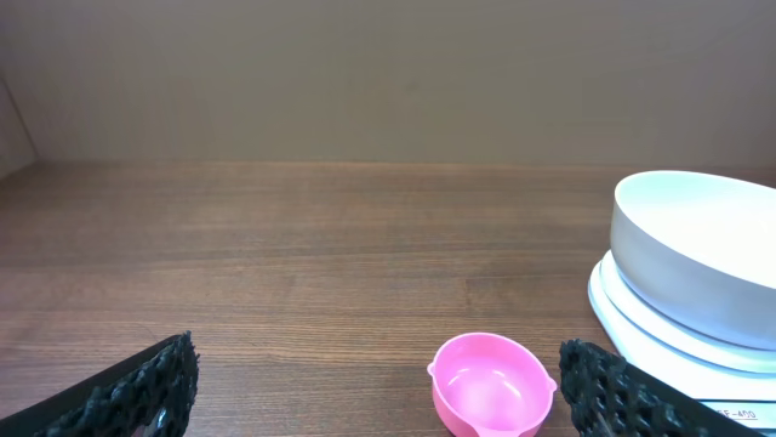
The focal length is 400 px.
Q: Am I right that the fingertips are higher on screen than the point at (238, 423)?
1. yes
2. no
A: 1
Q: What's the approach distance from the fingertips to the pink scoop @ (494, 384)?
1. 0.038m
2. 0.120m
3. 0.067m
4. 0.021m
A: 2
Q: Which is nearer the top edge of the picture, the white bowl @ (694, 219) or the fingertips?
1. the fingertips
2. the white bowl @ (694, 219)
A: 2
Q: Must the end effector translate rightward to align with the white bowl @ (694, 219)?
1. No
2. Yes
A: 2
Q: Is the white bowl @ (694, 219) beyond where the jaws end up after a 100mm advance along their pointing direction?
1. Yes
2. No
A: 1
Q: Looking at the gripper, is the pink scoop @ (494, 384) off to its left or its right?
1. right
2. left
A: 1
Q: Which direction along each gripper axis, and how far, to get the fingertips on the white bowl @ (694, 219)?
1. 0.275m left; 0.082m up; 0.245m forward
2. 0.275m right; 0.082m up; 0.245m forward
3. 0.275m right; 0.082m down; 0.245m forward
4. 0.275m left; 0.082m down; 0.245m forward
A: 3
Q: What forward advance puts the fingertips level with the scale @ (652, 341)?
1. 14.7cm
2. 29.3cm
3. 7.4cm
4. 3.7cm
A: 1
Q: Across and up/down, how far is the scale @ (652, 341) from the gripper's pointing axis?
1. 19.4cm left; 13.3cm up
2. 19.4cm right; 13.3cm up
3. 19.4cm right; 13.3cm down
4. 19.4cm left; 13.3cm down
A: 3
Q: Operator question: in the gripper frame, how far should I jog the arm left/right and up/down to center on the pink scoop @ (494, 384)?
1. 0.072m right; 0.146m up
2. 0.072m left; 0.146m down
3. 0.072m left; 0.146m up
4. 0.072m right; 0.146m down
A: 4
